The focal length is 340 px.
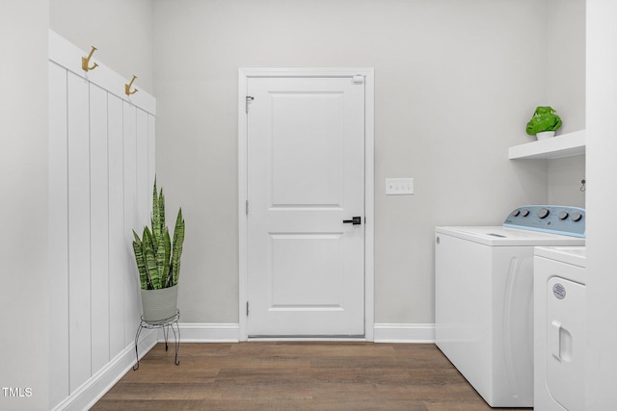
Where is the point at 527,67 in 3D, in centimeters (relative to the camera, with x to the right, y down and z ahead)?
(156, -98, 244)

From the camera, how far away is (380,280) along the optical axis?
2451mm

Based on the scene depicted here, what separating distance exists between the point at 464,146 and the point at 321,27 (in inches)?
52.2

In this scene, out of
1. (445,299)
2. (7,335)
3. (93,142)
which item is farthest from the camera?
(445,299)

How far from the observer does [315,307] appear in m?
2.44

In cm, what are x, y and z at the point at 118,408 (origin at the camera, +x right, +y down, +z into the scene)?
(-93, 99, 166)

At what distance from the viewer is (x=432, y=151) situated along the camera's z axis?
2443mm

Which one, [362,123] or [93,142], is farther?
[362,123]

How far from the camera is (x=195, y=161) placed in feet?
8.01

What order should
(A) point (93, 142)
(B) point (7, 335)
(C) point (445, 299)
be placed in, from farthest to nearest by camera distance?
1. (C) point (445, 299)
2. (A) point (93, 142)
3. (B) point (7, 335)

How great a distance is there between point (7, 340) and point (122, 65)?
1558 millimetres

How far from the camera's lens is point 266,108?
2.42 metres

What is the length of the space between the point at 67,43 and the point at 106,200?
752 mm

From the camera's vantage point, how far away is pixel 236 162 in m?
2.43

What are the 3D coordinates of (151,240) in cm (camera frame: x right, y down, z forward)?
(-92, 20, 200)

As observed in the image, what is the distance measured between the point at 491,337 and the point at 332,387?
852 mm

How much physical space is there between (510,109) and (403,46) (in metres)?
0.88

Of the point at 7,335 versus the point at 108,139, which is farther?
the point at 108,139

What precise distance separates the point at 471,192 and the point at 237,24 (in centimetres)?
205

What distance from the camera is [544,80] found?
8.00 feet

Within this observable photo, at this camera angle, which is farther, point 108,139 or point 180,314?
point 180,314

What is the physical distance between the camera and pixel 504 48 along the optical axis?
8.00ft

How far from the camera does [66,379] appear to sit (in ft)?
4.96
